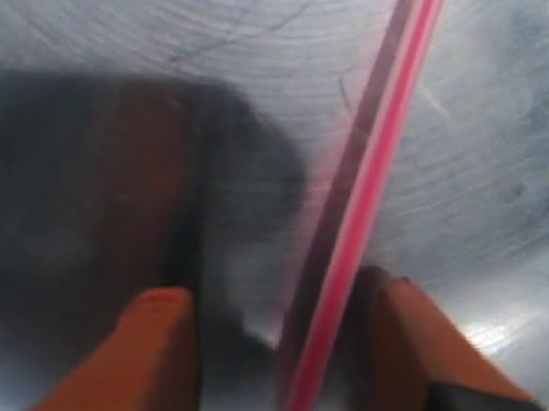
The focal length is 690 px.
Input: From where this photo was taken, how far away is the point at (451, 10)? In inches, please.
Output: 4.6 inches
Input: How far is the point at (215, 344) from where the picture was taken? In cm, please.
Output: 13.5 centimeters
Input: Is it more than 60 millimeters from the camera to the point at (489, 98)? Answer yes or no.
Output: yes
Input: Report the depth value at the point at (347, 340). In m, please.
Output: 0.135 meters
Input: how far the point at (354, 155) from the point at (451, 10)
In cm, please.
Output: 3.0 centimeters
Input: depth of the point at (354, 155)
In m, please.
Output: 0.125 meters
